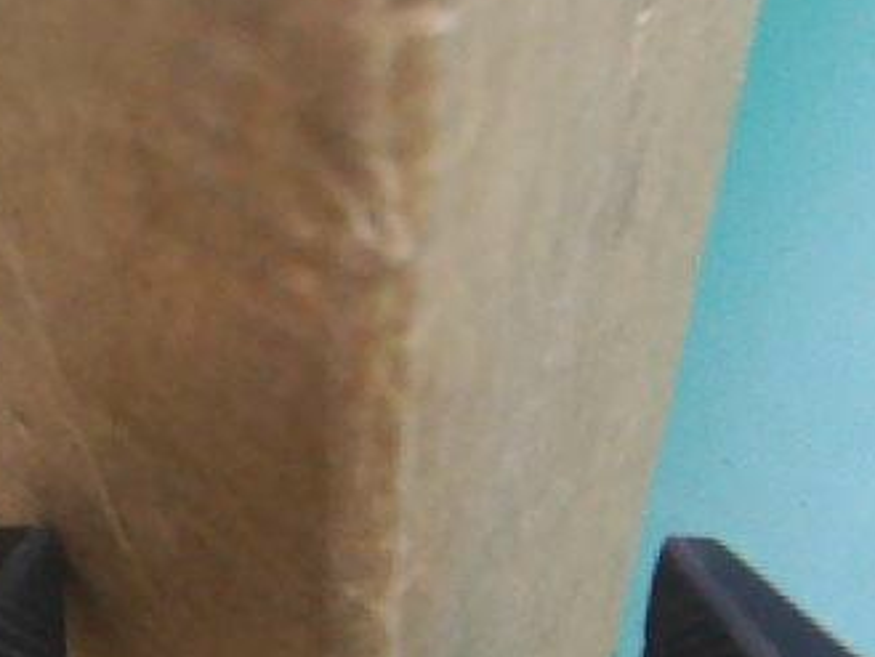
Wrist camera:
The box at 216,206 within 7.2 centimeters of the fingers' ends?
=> yes
